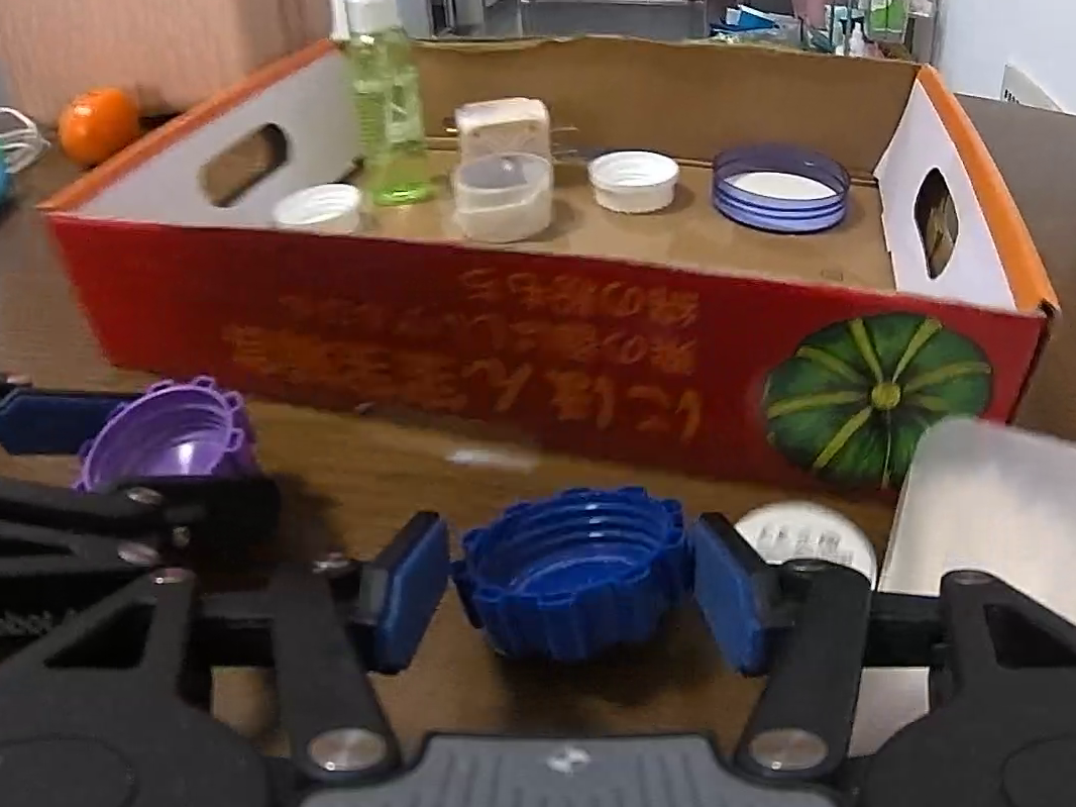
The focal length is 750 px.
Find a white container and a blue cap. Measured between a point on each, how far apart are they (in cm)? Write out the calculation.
White container: pixel (628, 181), depth: about 34.1 cm
Blue cap: pixel (566, 560), depth: about 14.9 cm
Difference across the image: about 12.4 cm
Depth difference = 34.1 - 14.9 = 19.2 cm
Straight-line distance = sqrt(difference across the image^2 + depth difference^2) = sqrt(12.4^2 + 19.2^2) = 22.9 cm
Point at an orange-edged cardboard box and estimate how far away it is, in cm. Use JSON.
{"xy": [689, 340], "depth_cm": 18.3}
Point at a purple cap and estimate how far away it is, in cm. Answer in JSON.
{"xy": [179, 427], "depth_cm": 19.2}
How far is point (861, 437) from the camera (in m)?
0.186
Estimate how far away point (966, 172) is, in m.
0.235
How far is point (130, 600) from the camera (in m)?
0.076
